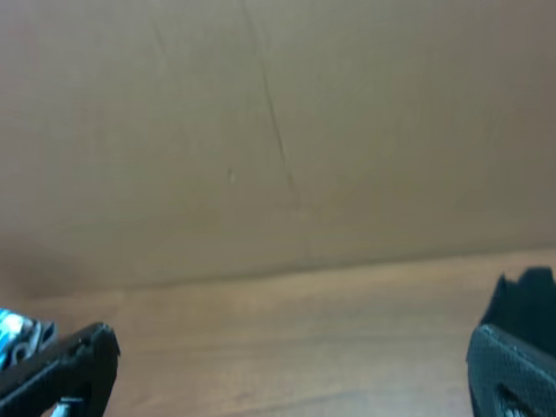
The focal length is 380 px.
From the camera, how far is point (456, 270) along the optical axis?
2.253 feet

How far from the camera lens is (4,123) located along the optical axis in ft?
2.102

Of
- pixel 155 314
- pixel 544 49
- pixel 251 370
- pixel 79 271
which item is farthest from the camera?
pixel 79 271

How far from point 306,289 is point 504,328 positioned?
0.345 meters

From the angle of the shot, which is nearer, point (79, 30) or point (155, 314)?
point (79, 30)

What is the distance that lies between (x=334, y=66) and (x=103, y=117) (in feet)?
1.239

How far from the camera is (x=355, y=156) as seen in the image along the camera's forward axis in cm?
62.6

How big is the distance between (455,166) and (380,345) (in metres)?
0.324

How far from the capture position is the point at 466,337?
1.903ft

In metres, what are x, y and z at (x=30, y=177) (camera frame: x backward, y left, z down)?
(-0.707, 0.456, -0.057)

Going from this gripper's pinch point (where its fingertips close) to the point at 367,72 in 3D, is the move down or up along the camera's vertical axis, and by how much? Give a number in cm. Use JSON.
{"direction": "up", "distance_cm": 23.3}

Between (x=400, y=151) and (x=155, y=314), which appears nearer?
(x=400, y=151)

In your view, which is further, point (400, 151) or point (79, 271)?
point (79, 271)

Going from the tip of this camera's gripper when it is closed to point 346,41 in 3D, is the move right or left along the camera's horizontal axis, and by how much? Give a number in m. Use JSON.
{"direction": "right", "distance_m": 0.093}

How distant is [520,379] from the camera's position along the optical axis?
0.239ft

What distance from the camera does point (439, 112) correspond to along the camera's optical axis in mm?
566

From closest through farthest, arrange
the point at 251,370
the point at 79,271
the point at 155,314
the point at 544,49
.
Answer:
the point at 544,49
the point at 251,370
the point at 155,314
the point at 79,271

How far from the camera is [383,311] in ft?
2.157

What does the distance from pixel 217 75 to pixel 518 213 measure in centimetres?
57.7

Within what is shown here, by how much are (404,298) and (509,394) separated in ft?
2.064

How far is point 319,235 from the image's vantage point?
739mm

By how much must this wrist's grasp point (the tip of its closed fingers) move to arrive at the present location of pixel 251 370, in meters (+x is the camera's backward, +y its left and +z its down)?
(-0.536, 0.046, 0.236)

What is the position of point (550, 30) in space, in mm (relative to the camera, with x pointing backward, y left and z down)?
(-484, -366, -238)

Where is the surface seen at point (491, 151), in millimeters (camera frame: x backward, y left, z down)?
(-597, -350, -94)

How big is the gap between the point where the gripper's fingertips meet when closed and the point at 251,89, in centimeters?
52.4

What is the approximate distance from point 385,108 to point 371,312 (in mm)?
350

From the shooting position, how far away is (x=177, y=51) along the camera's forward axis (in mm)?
545
